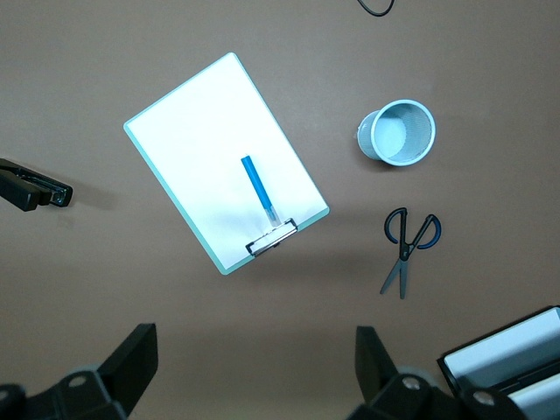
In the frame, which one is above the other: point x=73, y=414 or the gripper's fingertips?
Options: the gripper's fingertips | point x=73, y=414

the gripper's fingertips

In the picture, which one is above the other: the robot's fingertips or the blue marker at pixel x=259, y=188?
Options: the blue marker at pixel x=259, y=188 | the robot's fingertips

the blue marker at pixel x=259, y=188

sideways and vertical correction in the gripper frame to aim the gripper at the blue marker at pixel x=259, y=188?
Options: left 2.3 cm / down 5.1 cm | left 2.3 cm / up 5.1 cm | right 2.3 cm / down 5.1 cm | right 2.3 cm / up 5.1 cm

left 2.3 cm / up 5.1 cm

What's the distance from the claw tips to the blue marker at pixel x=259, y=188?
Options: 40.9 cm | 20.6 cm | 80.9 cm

40.9 cm

